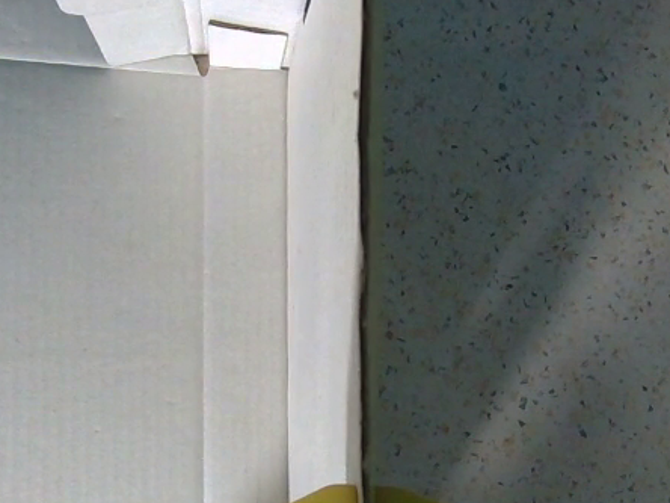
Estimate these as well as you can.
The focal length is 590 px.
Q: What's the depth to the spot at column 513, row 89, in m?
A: It's 0.232 meters away.
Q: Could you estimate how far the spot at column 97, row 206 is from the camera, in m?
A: Roughly 0.203 meters from the viewpoint.
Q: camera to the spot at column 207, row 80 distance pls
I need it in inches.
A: Approximately 8.4 inches.
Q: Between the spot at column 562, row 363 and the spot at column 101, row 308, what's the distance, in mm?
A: It comes to 169 millimeters.
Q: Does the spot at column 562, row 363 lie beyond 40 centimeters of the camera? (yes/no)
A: No.
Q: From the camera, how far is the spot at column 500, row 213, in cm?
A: Depth: 22.5 centimeters.
